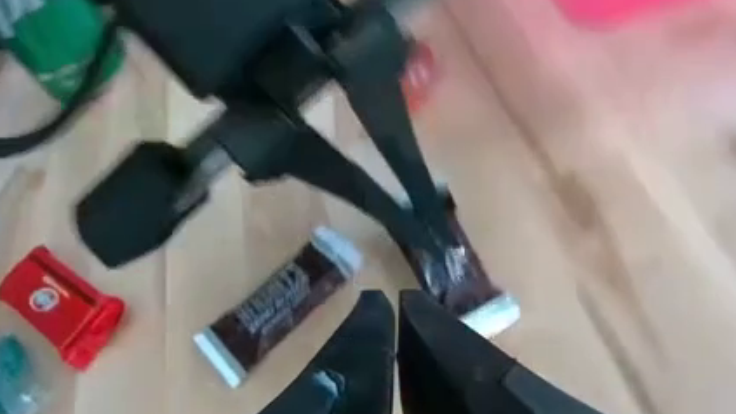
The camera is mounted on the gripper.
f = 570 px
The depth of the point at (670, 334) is 19.6 centimetres.
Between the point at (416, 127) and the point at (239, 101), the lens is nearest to the point at (239, 101).
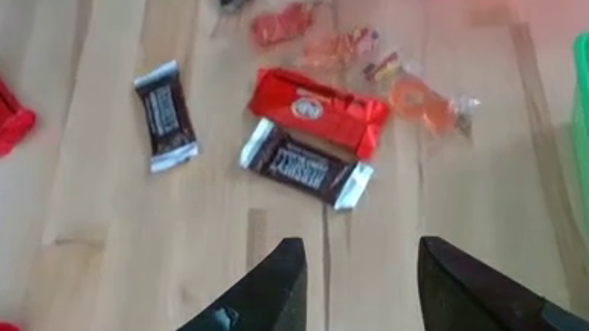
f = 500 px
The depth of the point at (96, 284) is 29.1 centimetres.
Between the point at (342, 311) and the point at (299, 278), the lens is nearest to the point at (299, 278).
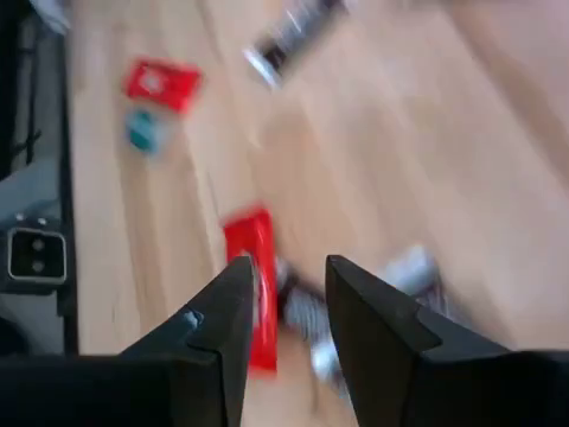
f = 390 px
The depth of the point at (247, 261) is 10.3 centimetres.
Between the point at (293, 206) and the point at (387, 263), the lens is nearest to the point at (387, 263).
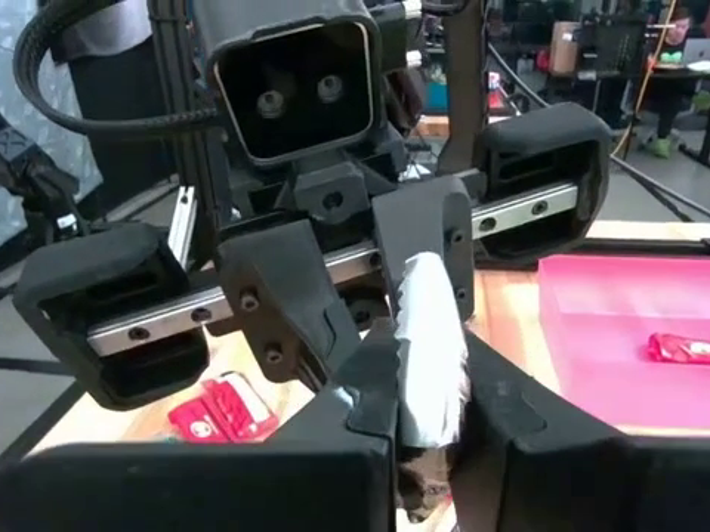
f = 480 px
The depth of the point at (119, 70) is 309.4 centimetres.
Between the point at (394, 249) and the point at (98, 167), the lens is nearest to the point at (394, 249).
